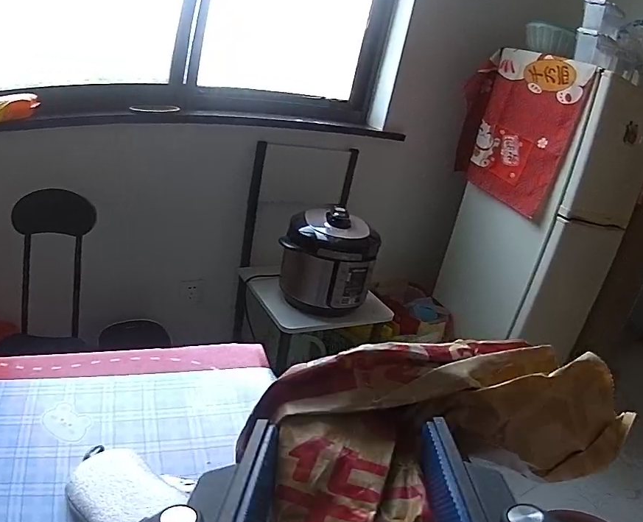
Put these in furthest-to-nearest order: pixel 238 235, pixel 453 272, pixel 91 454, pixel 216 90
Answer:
pixel 453 272, pixel 238 235, pixel 216 90, pixel 91 454

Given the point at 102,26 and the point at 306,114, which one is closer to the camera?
the point at 102,26

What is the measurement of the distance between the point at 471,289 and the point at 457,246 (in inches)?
7.16

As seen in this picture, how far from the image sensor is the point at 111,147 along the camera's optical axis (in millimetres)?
1166

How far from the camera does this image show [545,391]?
11.4 cm

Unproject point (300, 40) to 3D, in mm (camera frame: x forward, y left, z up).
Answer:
(1459, 81, 774)

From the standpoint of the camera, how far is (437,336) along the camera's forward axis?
166.8 centimetres

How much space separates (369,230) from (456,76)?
0.776 m

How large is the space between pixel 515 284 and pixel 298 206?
794mm

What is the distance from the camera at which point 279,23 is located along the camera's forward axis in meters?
1.391

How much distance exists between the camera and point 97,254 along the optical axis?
1282mm

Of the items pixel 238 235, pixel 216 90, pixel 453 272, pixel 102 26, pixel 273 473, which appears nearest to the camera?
pixel 273 473

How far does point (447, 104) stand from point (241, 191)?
84.3cm

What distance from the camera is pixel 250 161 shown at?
1403 millimetres

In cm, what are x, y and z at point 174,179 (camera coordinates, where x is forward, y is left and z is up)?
(130.7, 44.0, 25.3)

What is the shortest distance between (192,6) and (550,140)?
1200mm

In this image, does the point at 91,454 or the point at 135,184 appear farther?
the point at 135,184

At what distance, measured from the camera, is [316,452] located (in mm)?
103

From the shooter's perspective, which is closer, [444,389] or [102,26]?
[444,389]

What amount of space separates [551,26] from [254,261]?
134.7 centimetres

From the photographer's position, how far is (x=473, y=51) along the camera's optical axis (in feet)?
5.115

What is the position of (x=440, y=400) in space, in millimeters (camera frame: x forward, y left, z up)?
(116, -32, -38)

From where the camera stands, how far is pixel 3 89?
1.032 meters
